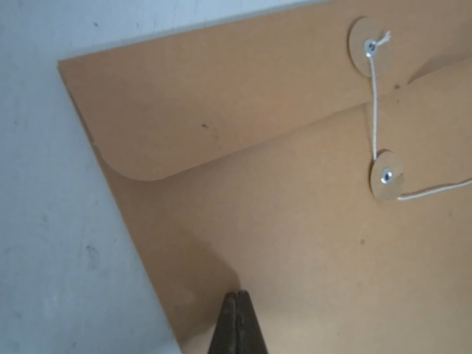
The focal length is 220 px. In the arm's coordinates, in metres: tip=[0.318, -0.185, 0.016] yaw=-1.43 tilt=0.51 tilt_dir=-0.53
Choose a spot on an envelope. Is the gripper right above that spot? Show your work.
Envelope: at (227, 117)
Where the gripper would land: (220, 290)
Gap right in the picture ≈ 0.002 m
Gap up in the picture ≈ 0.069 m
Picture right, in the arm's axes = (cos(yaw), sin(yaw)) = (cos(-1.43), sin(-1.43)) = (0.140, -0.990)
Picture up, in the arm's axes = (-sin(yaw), cos(yaw)) = (0.990, 0.140)
Move = gap right × picture right + gap up × picture up = 0.002 × (0.140, -0.990) + 0.069 × (0.990, 0.140) = (0.069, 0.008) m
Goal = tip + move = (0.318, -0.185) + (0.069, 0.008) = (0.387, -0.177) m
Length of the move = √(0.069² + 0.008²) = 0.069 m
Lined up (within 0.02 m)? 0.069 ≥ 0.02, so no
